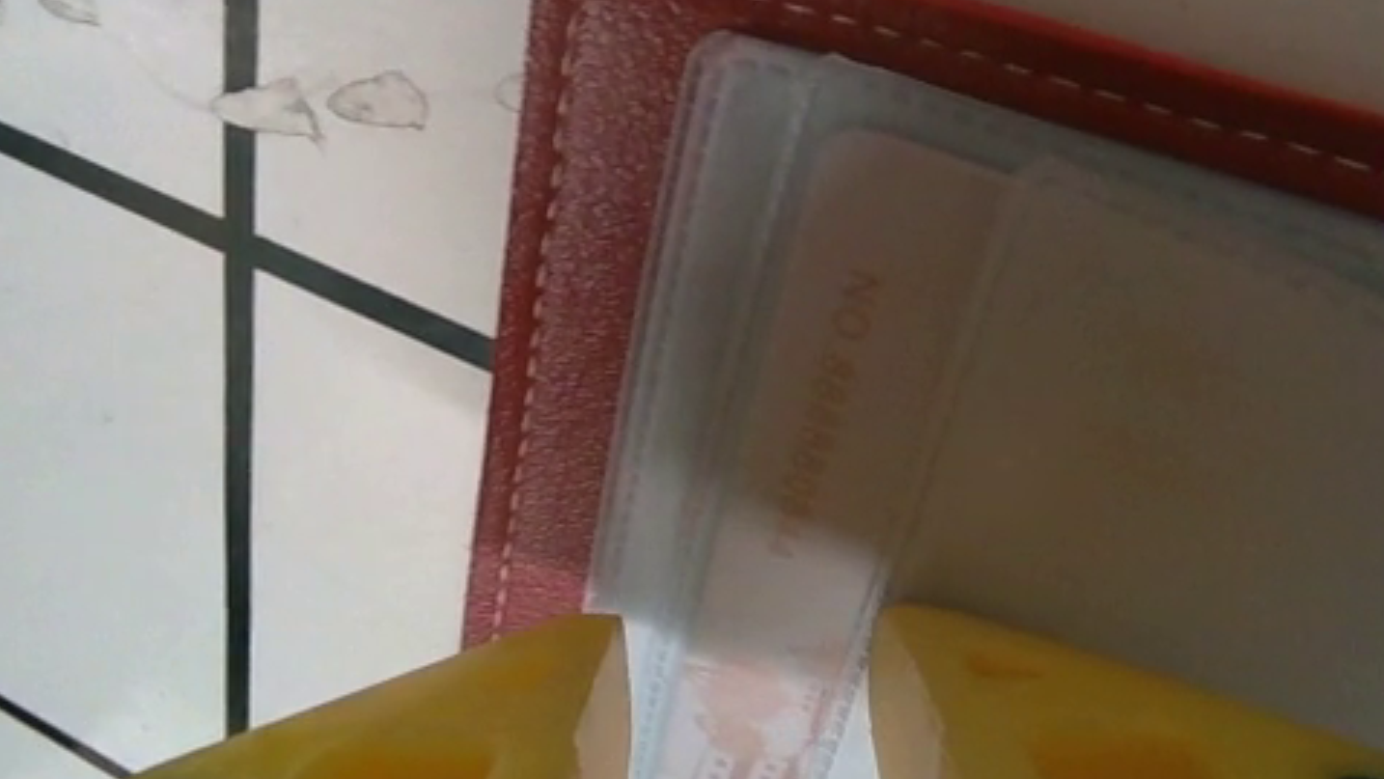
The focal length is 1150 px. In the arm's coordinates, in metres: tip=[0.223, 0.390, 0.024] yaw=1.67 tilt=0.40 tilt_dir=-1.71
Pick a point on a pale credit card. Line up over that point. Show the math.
Pale credit card: at (791, 412)
Where the gripper would land: (770, 647)
Error right in the picture ≈ 0.002 m
Error up in the picture ≈ 0.023 m
Picture right, in the arm's axes = (cos(yaw), sin(yaw)) = (cos(1.67), sin(1.67)) = (-0.099, 0.995)
Picture up, in the arm's axes = (-sin(yaw), cos(yaw)) = (-0.995, -0.099)
Move = error right · picture right + error up · picture up = 0.002 · (-0.099, 0.995) + 0.023 · (-0.995, -0.099) = (-0.023, 0.000) m
Target = tip + move = (0.223, 0.390) + (-0.023, 0.000) = (0.200, 0.390) m
Length of the move = √((-0.023)² + 0.000²) = 0.023 m
Lined up already (within 0.02 m)? 0.023 ≥ 0.02, so no
